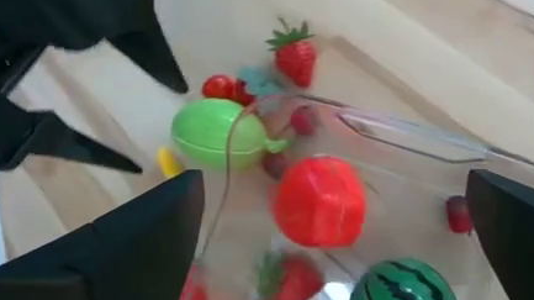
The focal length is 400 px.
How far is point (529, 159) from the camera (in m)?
0.272
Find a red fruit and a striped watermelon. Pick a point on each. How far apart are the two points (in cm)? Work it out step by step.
Red fruit: at (317, 200), depth ≈ 23.5 cm
Striped watermelon: at (401, 295), depth ≈ 21.0 cm
Difference in the image plane ≈ 6.3 cm
Depth difference = 23.5 - 21.0 = 2.5 cm
Straight-line distance = √(difference in the image plane² + depth difference²) = √(6.3² + 2.5²) = 6.8 cm
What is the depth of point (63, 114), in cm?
35.4
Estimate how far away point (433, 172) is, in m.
0.282
